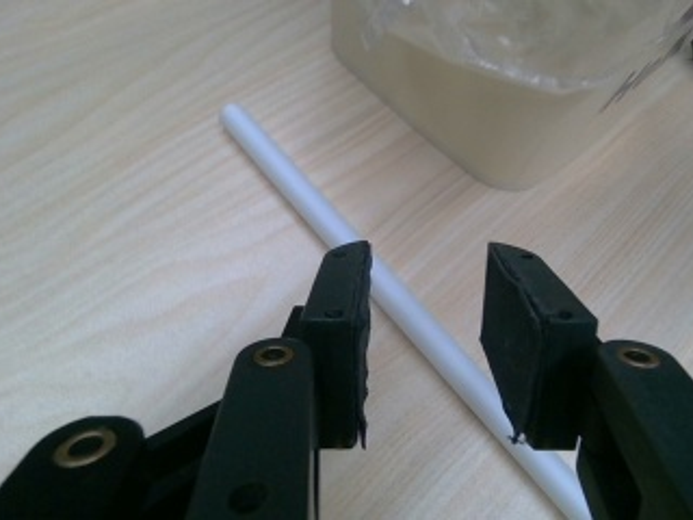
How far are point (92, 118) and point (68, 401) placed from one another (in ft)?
0.41

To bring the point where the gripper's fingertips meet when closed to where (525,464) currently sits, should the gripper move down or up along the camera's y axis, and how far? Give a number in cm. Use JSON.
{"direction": "down", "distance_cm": 6.1}

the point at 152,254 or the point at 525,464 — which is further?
the point at 152,254

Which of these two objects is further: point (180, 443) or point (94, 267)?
point (94, 267)

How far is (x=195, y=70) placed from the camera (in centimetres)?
23.6

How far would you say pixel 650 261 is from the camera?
0.20 m

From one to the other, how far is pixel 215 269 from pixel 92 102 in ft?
0.34

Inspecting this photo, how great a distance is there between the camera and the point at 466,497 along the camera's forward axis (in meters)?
0.15

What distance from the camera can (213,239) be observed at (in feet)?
0.63

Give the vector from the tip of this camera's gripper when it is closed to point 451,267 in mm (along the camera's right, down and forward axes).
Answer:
(23, -4, 79)

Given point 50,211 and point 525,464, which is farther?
point 50,211

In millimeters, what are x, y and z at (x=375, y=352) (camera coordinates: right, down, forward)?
(11, 34, 173)

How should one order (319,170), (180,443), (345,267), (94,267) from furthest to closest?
(319,170) → (94,267) → (345,267) → (180,443)

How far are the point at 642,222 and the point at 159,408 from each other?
0.710 ft

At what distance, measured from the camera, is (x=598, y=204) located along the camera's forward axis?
0.21m

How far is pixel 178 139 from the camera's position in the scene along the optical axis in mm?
214

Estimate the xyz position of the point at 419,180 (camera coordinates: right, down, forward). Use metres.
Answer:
(0.033, -0.036, 0.212)

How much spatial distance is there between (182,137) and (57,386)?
0.366ft

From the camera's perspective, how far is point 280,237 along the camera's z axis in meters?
0.19

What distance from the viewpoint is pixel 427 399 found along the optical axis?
165 mm

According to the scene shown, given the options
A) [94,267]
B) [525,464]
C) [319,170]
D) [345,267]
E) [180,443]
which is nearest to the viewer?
[180,443]

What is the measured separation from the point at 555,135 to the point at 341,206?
0.09 m

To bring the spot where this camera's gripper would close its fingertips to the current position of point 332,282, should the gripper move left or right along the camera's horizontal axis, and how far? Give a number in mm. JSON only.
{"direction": "left", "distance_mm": 23}

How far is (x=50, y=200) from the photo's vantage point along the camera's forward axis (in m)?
0.20

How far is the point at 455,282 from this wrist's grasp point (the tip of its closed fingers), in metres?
0.08

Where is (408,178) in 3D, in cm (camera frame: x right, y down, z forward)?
(2.8, -3.7, 21.2)

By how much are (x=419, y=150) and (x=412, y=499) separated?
0.15 metres
